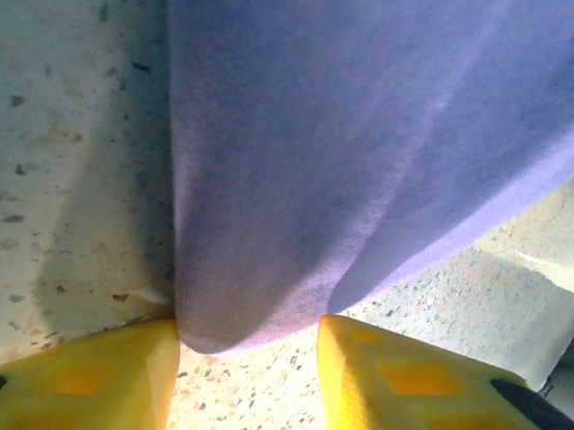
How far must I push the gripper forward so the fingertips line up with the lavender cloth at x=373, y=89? Approx. 1.0in
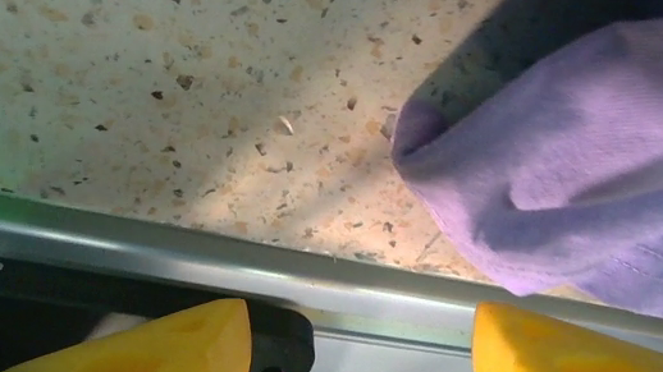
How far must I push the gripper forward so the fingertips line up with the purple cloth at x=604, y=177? Approx. 1.0in
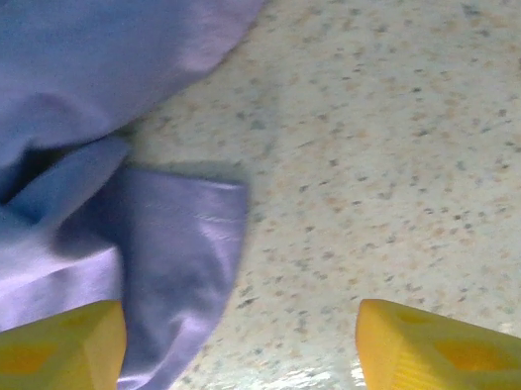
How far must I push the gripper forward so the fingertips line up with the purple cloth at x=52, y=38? Approx. 2.5in
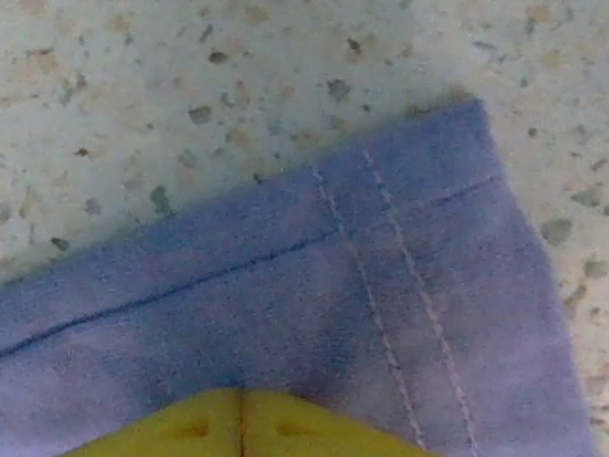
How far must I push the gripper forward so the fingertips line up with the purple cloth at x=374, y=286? Approx. 0.2in
